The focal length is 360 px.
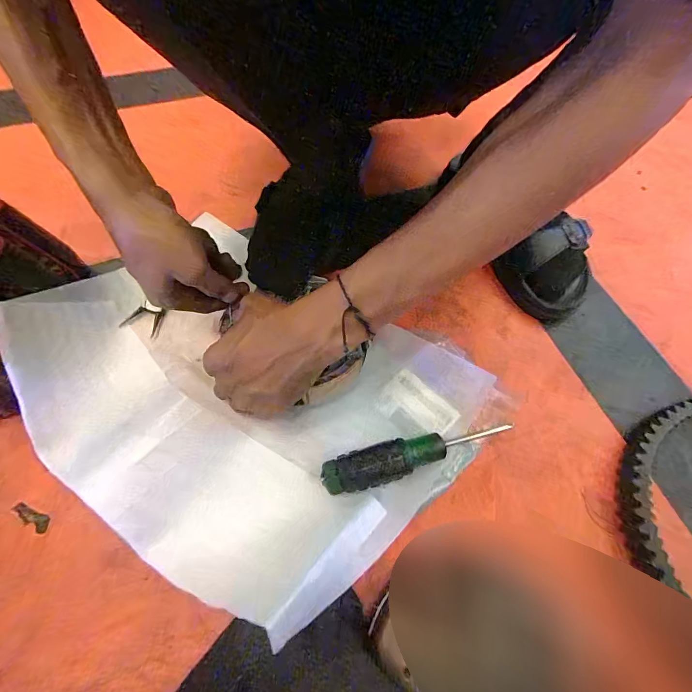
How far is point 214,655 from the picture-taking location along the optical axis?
25.8cm

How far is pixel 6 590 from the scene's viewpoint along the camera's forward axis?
278 mm

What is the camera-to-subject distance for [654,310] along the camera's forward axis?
445 millimetres

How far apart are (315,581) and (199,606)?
0.358 ft

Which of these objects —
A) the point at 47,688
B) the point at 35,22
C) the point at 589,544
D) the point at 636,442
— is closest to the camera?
the point at 35,22

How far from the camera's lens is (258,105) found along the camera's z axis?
1.335ft

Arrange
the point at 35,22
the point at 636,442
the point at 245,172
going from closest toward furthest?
the point at 35,22, the point at 636,442, the point at 245,172

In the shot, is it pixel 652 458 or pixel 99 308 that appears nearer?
pixel 652 458

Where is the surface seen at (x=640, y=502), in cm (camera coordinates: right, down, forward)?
(24.7, 13.1, 30.4)

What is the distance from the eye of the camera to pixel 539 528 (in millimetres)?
315

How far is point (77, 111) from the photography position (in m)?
0.231

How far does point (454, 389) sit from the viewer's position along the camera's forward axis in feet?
1.122

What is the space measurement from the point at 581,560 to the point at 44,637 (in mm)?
417

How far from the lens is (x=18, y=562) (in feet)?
0.941

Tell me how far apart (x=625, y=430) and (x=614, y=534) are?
0.099 metres

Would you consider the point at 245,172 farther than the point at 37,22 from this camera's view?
Yes

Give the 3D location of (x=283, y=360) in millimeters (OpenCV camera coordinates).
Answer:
(-46, 11, 267)

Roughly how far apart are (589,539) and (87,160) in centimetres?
47.0

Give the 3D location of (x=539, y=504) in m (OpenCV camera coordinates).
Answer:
(0.173, 0.142, 0.324)

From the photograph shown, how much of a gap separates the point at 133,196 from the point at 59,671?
13.16 inches

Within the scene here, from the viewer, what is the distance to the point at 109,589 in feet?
0.908

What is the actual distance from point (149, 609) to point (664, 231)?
0.717 metres
